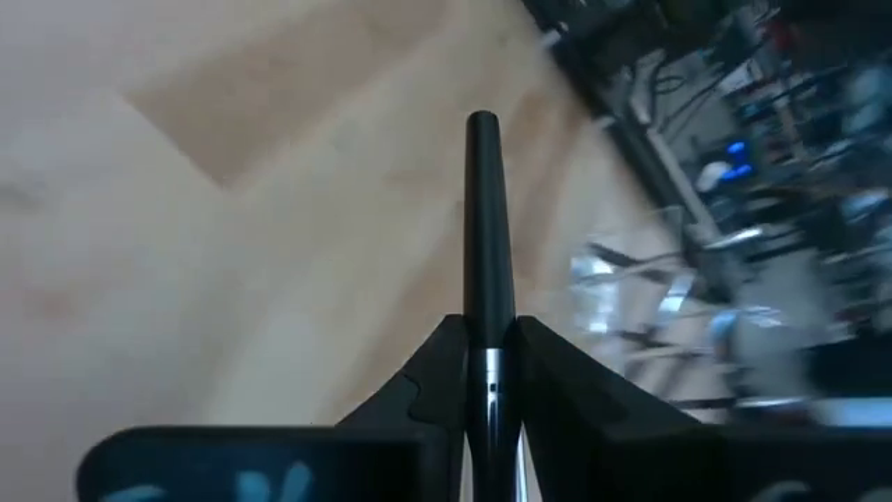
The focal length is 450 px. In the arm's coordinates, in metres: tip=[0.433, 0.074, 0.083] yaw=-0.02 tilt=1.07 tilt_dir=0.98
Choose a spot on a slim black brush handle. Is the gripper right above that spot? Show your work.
Slim black brush handle: at (482, 239)
Going straight down, the gripper lands at: (295, 383)
Gap right in the image ≈ -0.010 m (as if seen from straight overhead; perspective puts the point's pixel right of the landing spot)
Gap up in the image ≈ 0.018 m
Image right, in the arm's axes = (cos(yaw), sin(yaw)) = (cos(-0.02), sin(-0.02)) = (1.000, -0.020)
Image up, in the arm's axes = (-sin(yaw), cos(yaw)) = (0.020, 1.000)
Move = gap right · image right + gap up · image up = -0.010 · (1.000, -0.020) + 0.018 · (0.020, 1.000) = (-0.010, 0.018) m
Goal = tip + move = (0.433, 0.074) + (-0.010, 0.018) = (0.423, 0.092) m
Length of the move = √((-0.010)² + 0.018²) = 0.021 m
Lined up (within 0.02 m)? 0.021 ≥ 0.02, so no
